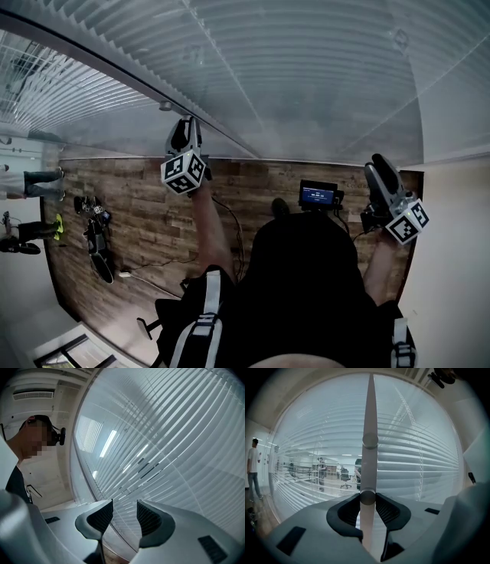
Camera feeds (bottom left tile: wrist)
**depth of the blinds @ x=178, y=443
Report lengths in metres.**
0.127 m

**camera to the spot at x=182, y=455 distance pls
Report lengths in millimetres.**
124 mm

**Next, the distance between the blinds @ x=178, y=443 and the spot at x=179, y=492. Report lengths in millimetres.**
129 mm

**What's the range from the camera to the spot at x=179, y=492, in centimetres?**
13.5 cm

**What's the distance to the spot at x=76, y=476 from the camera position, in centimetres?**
85.5 cm

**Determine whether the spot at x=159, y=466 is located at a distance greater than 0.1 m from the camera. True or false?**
true

